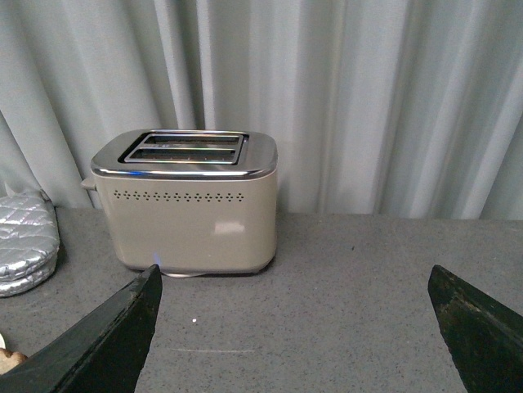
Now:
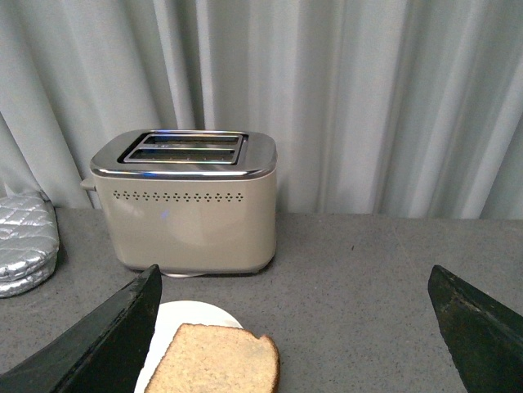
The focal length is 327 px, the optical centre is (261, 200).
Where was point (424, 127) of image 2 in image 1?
[425, 127]
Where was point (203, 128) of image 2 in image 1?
[204, 128]
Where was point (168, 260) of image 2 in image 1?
[169, 260]
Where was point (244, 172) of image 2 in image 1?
[245, 172]
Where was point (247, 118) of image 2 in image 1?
[247, 118]
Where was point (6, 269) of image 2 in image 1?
[7, 269]
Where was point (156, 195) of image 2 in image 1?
[157, 195]
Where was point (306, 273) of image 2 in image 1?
[306, 273]
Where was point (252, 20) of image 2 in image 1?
[253, 19]
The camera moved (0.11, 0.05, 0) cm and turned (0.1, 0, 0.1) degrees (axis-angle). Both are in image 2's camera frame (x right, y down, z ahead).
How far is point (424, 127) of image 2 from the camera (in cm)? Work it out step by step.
Match in image 1: (425, 127)
Lens distortion: small
Without the rotation = (425, 127) rotated by (-0.1, 0, -0.1) degrees = (425, 127)
Shift in x = 425 − 424 = 1 px, too small to triangulate
Depth ≈ 58.4 cm
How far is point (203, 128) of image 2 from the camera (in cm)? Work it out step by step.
Match in image 1: (204, 128)
Lens distortion: small
Without the rotation = (204, 128) rotated by (-0.1, 0, -0.1) degrees = (204, 129)
Shift in x = 204 − 203 = 1 px, too small to triangulate
Depth ≈ 61.7 cm
